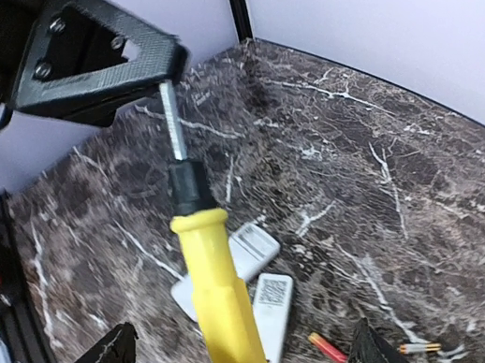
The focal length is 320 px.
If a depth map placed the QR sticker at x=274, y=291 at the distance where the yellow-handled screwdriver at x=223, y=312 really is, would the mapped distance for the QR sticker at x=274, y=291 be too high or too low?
Too low.
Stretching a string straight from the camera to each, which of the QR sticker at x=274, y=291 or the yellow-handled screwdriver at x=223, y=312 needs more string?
The QR sticker.
